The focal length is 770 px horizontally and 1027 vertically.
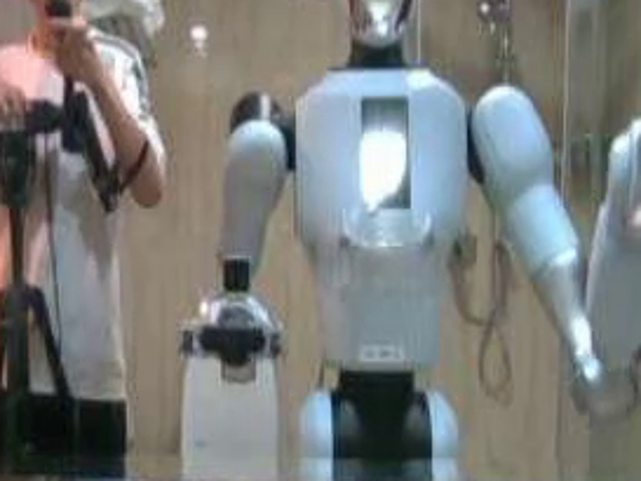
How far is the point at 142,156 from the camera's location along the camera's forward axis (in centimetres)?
145.2

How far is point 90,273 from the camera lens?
1.568 meters

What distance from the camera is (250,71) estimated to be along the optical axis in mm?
2384

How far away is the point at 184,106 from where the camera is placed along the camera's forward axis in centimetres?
241.1

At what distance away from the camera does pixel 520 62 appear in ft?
7.681

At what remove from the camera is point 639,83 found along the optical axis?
7.812ft

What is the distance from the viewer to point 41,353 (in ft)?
4.955

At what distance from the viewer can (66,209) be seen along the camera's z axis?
154.6 centimetres

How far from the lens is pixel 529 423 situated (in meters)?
2.378
